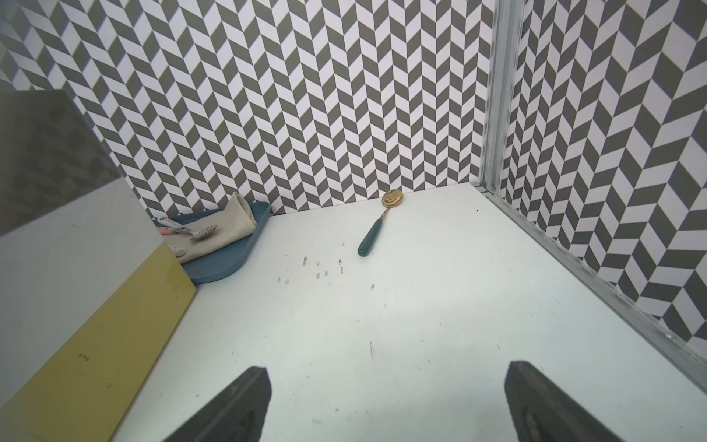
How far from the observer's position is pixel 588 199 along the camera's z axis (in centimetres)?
33.5

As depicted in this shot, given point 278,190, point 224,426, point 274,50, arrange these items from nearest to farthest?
point 224,426, point 274,50, point 278,190

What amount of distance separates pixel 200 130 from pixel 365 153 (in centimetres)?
29.5

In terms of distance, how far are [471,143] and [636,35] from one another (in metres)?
0.259

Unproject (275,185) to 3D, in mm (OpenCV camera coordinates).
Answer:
(-189, -85, 490)

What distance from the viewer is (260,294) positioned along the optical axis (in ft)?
1.004

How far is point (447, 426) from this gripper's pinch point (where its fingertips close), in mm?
122

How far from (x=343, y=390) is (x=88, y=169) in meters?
0.270

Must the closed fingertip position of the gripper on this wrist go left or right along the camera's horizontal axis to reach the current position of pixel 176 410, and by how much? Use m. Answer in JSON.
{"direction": "left", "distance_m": 0.162}

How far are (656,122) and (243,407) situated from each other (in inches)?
15.73

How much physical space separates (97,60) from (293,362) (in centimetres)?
51.1

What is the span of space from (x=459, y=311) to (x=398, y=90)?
36.7cm

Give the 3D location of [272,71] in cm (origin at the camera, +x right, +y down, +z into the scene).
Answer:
(-16.2, -24.6, 40.5)

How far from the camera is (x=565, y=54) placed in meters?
0.339

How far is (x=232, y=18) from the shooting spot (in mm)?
370

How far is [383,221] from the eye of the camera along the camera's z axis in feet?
1.328

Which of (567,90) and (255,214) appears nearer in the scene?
(567,90)

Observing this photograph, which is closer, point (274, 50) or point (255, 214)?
point (274, 50)

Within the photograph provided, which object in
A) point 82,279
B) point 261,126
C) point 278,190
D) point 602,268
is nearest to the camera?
point 82,279

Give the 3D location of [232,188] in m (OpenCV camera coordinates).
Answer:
(-0.271, -0.078, 0.482)

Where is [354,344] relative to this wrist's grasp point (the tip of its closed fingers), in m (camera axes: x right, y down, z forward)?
(-0.017, 0.050, 0.140)

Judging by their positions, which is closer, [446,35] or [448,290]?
[448,290]

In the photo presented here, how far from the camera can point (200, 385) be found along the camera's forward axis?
21.8cm

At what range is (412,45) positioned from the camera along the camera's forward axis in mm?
413

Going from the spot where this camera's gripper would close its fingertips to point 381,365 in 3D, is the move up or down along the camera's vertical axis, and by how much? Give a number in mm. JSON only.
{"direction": "down", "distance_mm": 59}

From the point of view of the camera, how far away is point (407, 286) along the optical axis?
0.289 metres

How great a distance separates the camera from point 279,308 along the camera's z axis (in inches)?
11.18
